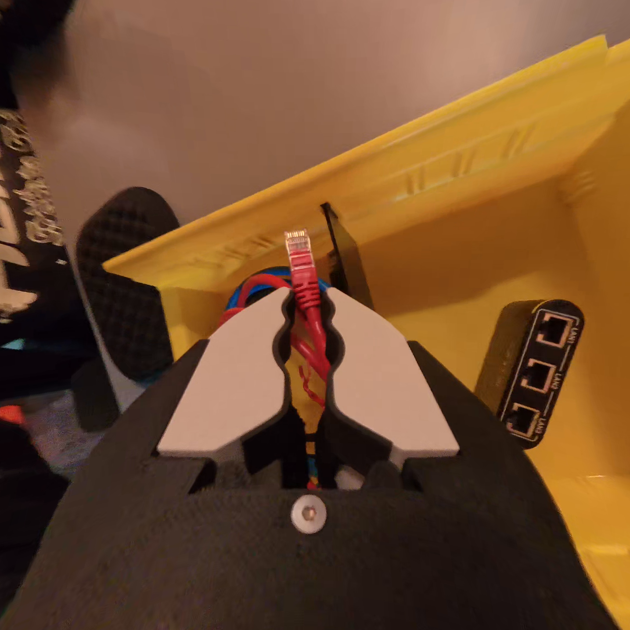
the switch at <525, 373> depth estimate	15 cm
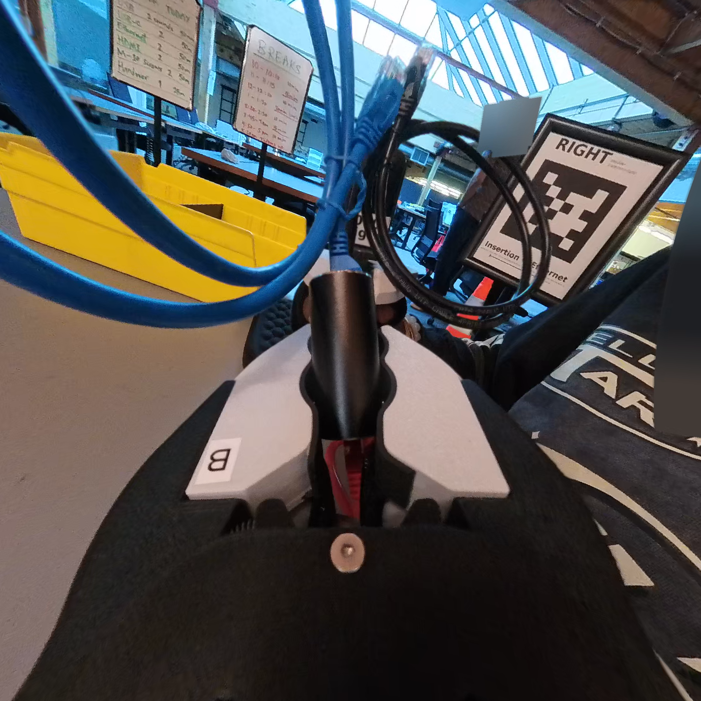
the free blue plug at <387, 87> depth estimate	11 cm
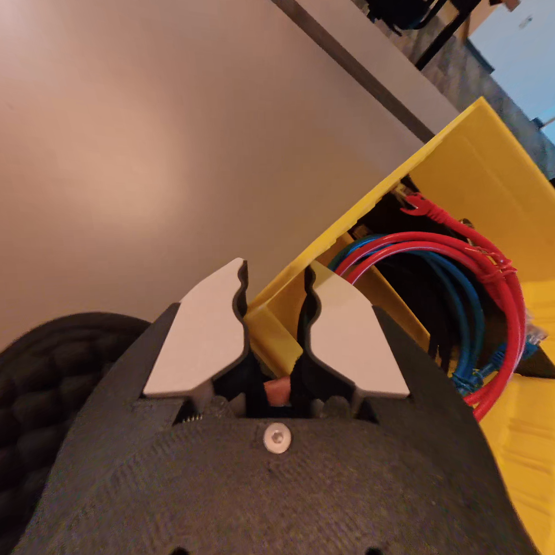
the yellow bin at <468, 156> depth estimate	24 cm
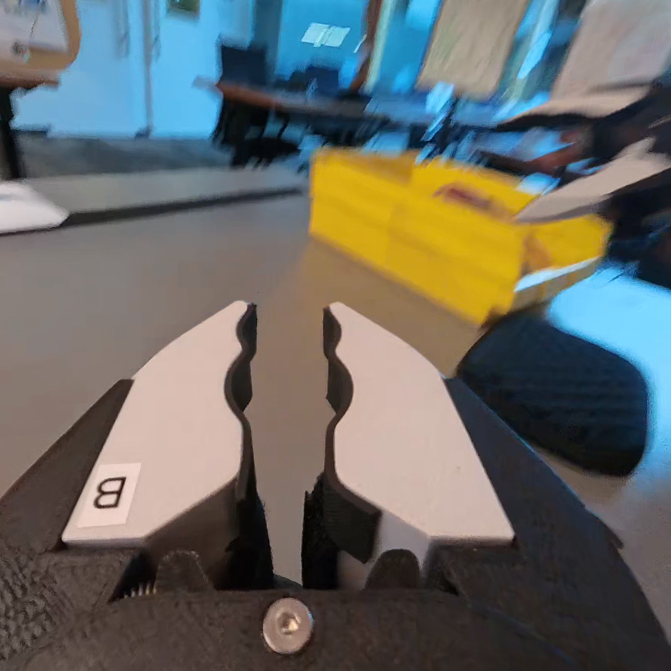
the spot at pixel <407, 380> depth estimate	10 cm
